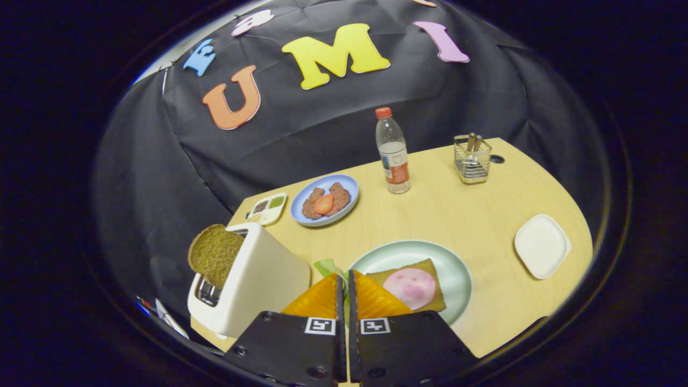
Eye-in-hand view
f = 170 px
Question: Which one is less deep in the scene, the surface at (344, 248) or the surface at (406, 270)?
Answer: the surface at (406, 270)

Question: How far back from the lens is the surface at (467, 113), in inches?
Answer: 21.7 in

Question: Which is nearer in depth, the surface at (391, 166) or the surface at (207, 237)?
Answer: the surface at (207, 237)

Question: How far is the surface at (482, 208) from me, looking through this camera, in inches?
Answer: 11.7 in

